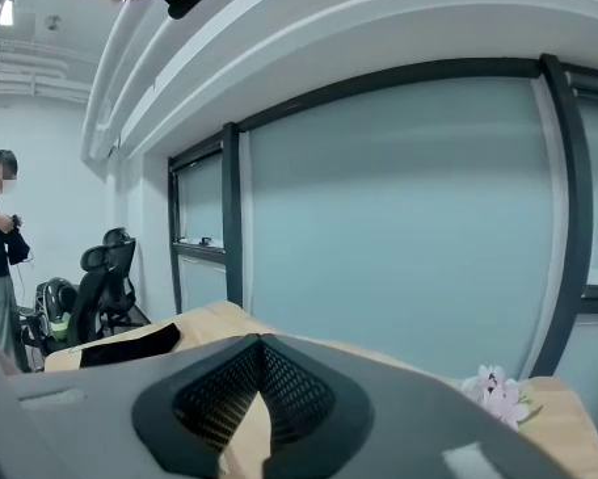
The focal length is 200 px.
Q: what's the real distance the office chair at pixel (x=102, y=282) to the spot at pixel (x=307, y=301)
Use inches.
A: The distance is about 52.2 inches.
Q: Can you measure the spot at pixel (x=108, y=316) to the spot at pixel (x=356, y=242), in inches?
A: 84.2 inches
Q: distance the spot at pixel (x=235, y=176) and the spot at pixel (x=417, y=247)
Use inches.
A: Estimated: 40.5 inches.
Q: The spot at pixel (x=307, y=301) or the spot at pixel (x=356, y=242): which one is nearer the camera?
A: The spot at pixel (x=356, y=242), by the look of it.
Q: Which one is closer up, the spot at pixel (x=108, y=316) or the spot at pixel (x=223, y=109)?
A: The spot at pixel (x=223, y=109) is closest.
